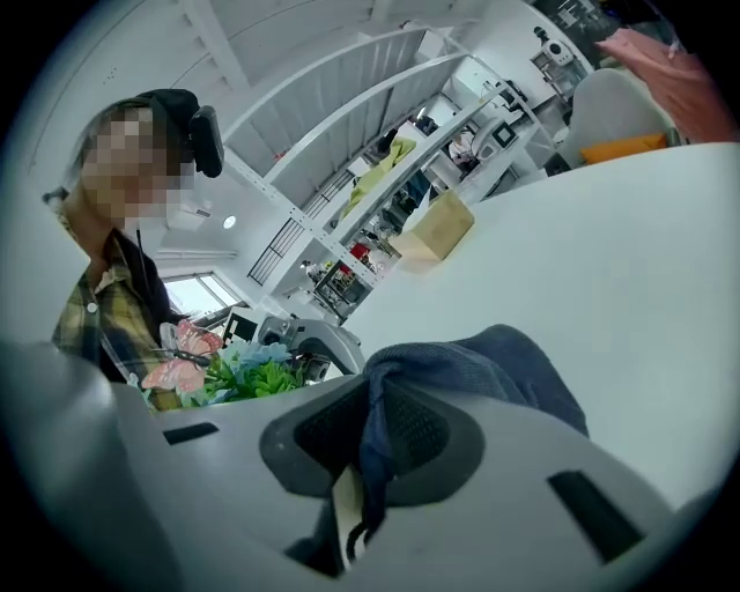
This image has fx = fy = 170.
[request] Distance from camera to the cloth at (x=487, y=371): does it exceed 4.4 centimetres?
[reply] yes
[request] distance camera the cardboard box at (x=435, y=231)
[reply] 30 centimetres
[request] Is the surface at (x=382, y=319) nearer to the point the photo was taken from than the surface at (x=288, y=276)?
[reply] yes
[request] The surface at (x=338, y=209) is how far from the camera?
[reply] 641 centimetres
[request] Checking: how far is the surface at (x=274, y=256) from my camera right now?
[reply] 645 centimetres
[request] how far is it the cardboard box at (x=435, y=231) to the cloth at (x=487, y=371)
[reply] 27 centimetres
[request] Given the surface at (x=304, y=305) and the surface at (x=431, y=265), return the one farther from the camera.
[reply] the surface at (x=304, y=305)
